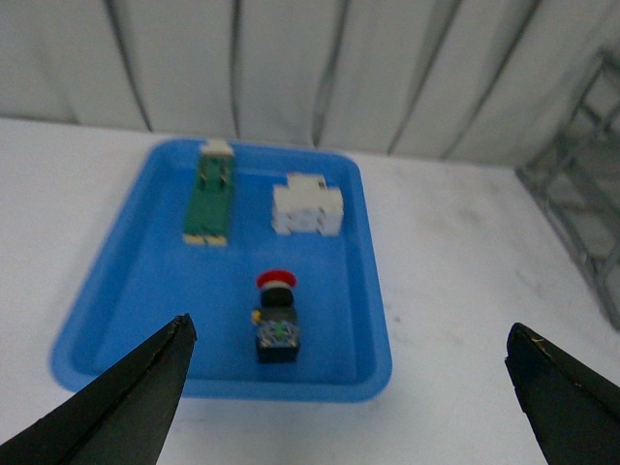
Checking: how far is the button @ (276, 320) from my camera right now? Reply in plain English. It's 30.5 cm away.
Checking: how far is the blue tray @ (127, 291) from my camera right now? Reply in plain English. It's 35.4 cm away.
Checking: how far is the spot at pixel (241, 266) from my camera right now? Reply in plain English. It's 39.4 cm away.
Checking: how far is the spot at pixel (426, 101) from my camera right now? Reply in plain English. It's 51.2 cm away.
